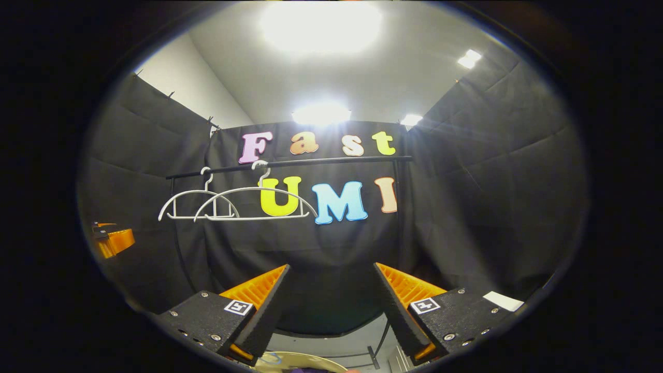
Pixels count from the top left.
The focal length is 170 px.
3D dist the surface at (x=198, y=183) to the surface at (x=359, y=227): 126.2cm
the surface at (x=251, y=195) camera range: 112.0cm
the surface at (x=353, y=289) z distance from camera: 93.7cm
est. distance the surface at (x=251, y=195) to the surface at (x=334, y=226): 65.1cm
